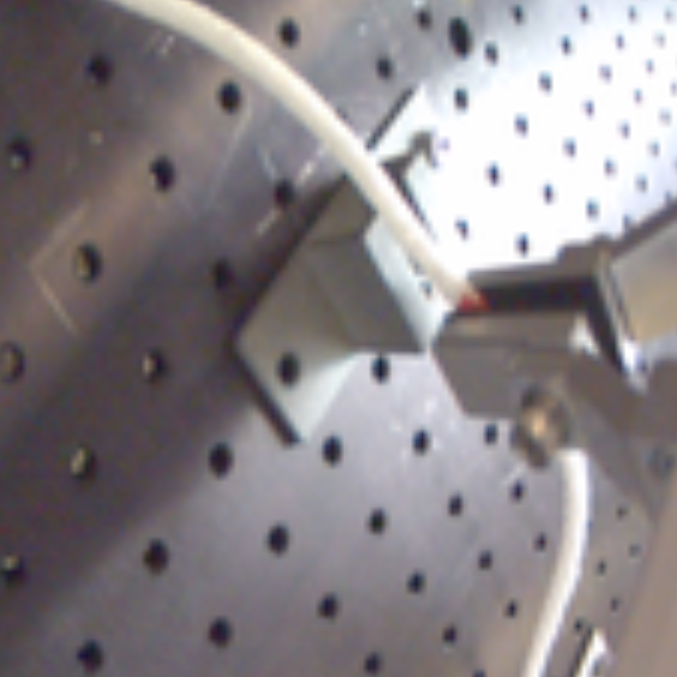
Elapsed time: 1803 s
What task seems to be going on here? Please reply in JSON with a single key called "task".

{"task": "unclear, possibly handling or routing a white cable near a grey fixture on a metal surface with holes"}

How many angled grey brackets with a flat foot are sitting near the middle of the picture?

There is one angled grey bracket near the middle.

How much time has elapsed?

1803 seconds

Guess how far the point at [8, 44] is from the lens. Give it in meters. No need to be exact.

0.12

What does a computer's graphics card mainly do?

It renders images for the display.

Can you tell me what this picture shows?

It shows a close, slightly blurry view of a metal surface full of holes, with a grey angled bracket, a white cable and part of a metallic device on the right.

